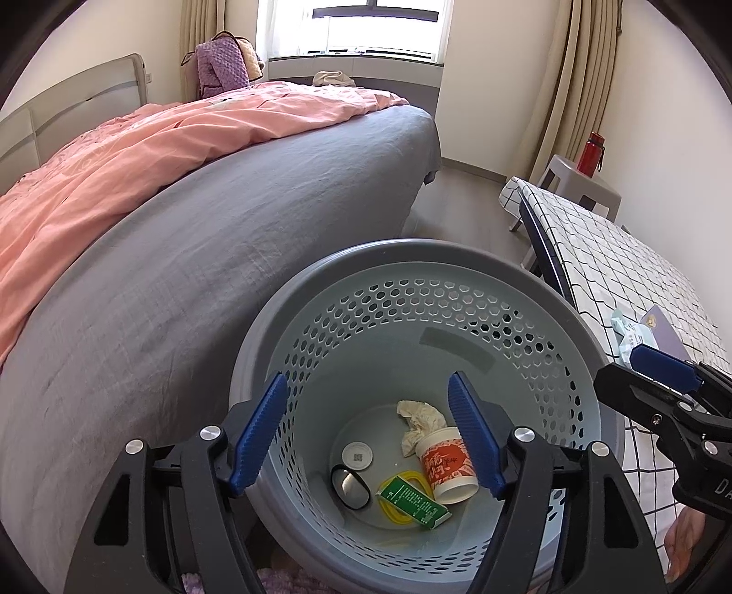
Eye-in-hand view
**How far do you reckon the surface at 353,228 is from the surface at 449,195?
[A] 52 inches [B] 109 inches**
A

**Determine whether the surface at 422,323 is positioned at a distance of less than 26 inches from the camera.
[A] Yes [B] No**
A

**Which is nearer to the camera, would you say: the surface at 557,190 or the surface at 482,362?
[A] the surface at 557,190 [B] the surface at 482,362**
B

